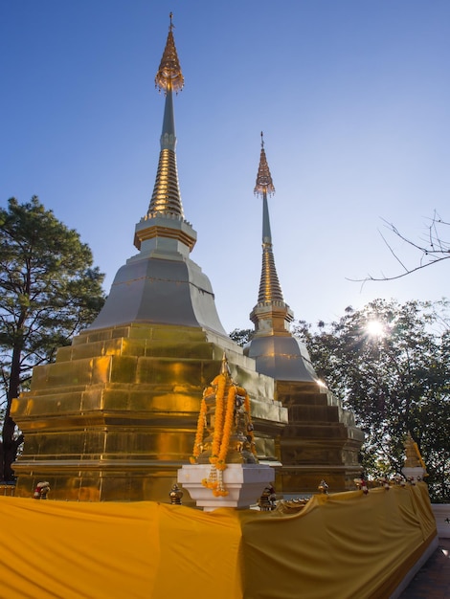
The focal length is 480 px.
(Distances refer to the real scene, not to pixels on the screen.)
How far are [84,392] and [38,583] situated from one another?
4881mm

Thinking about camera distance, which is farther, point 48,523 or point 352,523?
point 352,523

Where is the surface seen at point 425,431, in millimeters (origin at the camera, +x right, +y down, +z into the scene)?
(10127, 6647, 24438)

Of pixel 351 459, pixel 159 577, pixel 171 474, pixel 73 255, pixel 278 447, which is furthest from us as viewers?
pixel 73 255

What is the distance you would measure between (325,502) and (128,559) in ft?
8.61

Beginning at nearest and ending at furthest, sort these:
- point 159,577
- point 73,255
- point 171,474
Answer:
point 159,577 < point 171,474 < point 73,255

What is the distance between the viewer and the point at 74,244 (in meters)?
23.8

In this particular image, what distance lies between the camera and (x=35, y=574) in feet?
15.4

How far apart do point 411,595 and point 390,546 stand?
140 cm

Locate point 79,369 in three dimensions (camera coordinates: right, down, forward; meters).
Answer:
(-2.98, 1.44, 9.94)

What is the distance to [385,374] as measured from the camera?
87.4ft

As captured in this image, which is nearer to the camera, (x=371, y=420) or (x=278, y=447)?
(x=278, y=447)

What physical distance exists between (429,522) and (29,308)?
1768 cm

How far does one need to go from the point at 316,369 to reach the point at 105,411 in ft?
70.1

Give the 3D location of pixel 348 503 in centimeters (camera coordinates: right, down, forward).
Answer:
(171, 282, 668)

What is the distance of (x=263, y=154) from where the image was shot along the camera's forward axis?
26.6 metres

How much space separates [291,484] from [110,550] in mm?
10681

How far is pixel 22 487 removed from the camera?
9625 mm

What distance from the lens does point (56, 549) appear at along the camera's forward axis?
15.6 feet

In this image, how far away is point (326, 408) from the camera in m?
15.5

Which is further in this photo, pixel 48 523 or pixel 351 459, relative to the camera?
pixel 351 459

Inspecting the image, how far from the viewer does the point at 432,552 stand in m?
12.6

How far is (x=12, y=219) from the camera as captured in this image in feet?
73.6
